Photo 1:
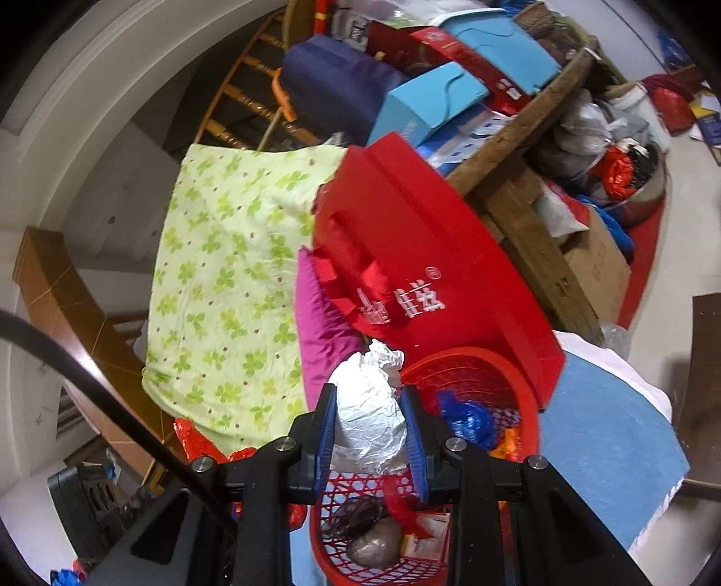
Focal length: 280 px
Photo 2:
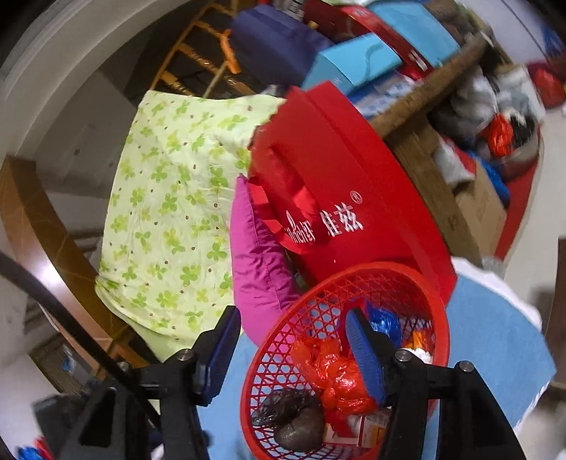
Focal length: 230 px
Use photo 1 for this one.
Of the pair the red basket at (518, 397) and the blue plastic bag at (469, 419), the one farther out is the blue plastic bag.
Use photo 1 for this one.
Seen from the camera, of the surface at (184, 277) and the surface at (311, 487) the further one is the surface at (184, 277).
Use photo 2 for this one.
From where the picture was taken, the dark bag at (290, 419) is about 16.8 cm away.
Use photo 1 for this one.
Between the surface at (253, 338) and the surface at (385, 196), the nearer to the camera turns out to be the surface at (385, 196).
